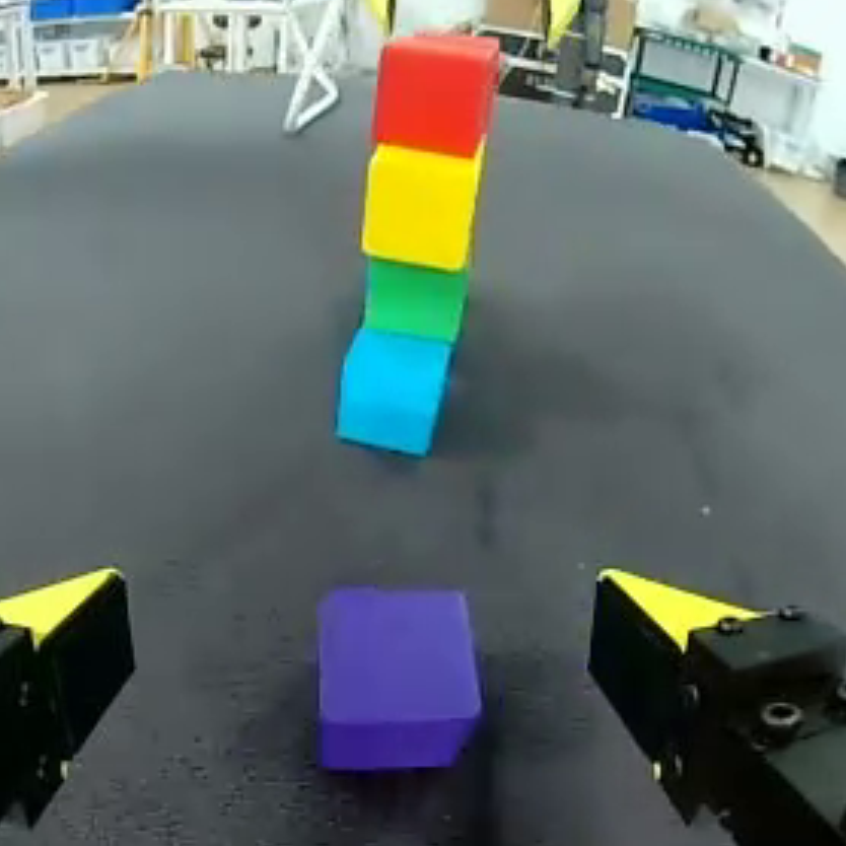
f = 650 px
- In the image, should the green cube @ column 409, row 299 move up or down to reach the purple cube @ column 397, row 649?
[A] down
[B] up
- A
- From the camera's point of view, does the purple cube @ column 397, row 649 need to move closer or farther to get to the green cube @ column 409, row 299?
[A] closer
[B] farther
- B
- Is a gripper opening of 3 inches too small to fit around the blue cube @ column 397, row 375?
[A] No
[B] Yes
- A
